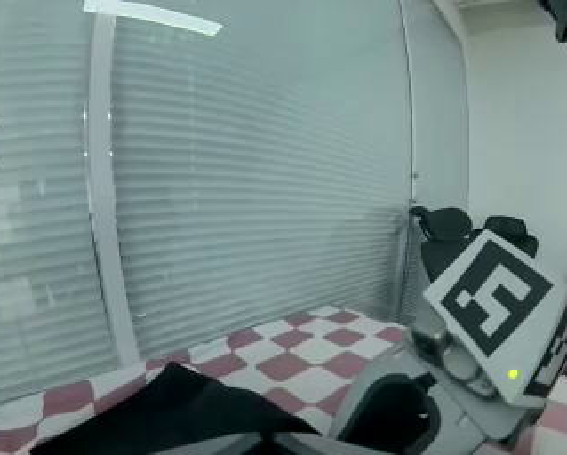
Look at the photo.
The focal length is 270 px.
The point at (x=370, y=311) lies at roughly 983 millimetres from the camera.
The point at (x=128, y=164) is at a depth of 427 millimetres.
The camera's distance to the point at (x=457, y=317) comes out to 140 millimetres.
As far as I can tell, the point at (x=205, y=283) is 518 millimetres from the camera.
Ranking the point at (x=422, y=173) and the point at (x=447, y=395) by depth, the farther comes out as the point at (x=422, y=173).
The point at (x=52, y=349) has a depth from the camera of 308 millimetres.
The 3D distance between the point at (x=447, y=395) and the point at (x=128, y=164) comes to 517 millimetres.
